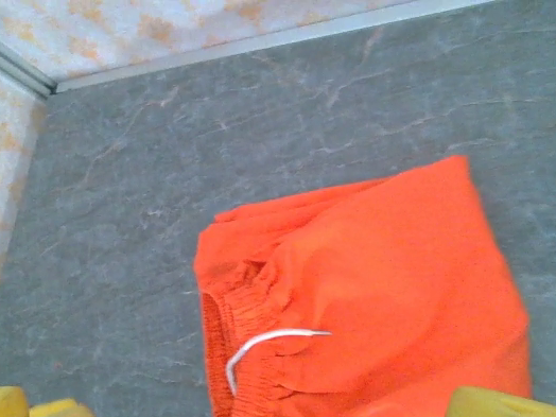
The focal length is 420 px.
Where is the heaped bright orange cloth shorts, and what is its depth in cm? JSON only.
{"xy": [388, 264], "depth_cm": 34.0}
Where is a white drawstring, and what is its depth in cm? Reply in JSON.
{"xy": [278, 333], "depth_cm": 35.8}
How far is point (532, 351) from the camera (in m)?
0.32
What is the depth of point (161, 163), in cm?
55.3
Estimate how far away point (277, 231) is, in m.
0.43
